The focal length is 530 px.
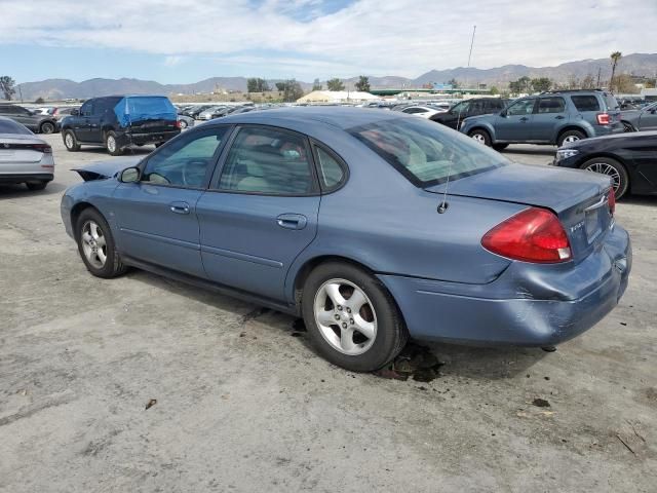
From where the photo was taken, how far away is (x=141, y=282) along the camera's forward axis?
500 centimetres

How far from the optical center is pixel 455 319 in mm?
2818

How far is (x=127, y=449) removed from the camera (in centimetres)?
262

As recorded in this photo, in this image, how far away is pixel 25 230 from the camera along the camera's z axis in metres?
7.27

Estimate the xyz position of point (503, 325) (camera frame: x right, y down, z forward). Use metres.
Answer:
(0.89, 0.40, 2.70)

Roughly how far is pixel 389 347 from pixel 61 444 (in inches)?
70.1

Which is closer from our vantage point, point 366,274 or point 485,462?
point 485,462

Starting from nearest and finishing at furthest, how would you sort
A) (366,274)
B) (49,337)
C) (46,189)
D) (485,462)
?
(485,462), (366,274), (49,337), (46,189)

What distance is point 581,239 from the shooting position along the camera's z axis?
9.46 feet

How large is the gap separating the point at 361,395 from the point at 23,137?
8955mm

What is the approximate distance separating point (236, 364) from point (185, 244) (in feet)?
3.59

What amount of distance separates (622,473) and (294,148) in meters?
2.49

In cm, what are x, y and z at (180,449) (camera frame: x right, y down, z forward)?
(-73, 99, 261)

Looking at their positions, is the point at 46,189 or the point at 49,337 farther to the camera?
the point at 46,189

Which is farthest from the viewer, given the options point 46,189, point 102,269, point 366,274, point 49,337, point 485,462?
point 46,189

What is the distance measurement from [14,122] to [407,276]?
10.1 m

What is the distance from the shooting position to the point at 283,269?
11.2 feet

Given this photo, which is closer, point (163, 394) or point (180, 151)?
point (163, 394)

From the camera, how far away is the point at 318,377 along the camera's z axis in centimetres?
324

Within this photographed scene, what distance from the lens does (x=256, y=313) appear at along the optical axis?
4.22 meters

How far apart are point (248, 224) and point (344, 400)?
1.30 metres

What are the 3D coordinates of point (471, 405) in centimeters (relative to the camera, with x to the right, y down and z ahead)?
(79, 87, 292)

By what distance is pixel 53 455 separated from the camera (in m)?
2.58
